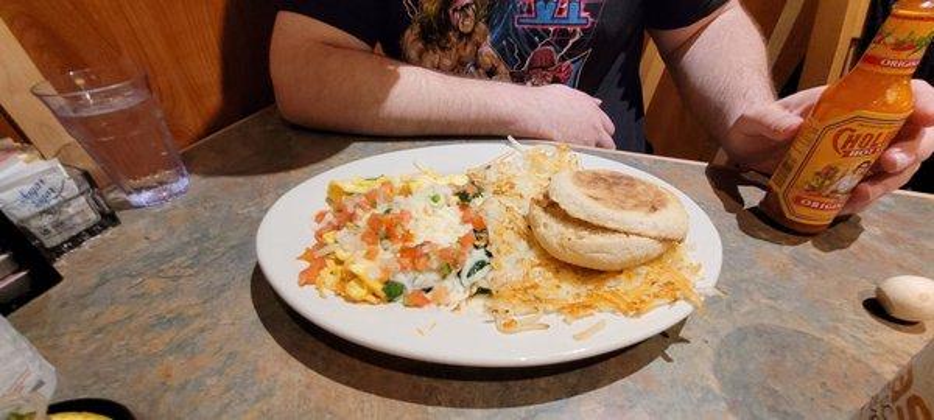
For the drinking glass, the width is 8 cm.
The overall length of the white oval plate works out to 27 cm.
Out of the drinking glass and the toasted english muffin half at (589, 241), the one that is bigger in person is the drinking glass.
